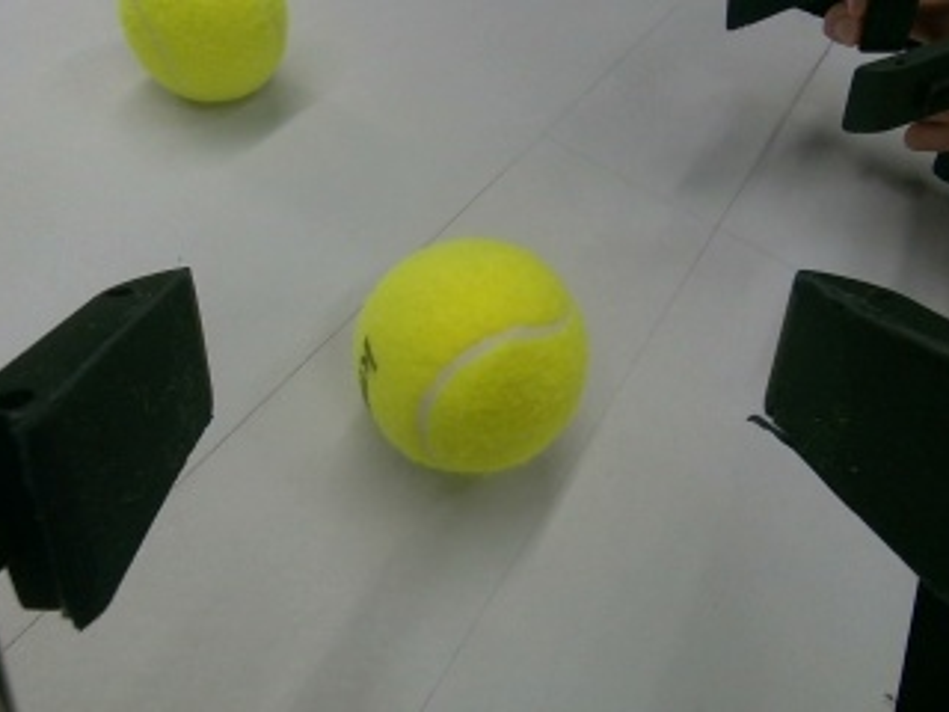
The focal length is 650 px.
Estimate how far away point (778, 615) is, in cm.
19.0
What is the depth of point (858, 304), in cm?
8.0
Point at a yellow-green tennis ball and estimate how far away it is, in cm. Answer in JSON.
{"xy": [206, 43], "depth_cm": 24.8}
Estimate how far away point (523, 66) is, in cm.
34.4
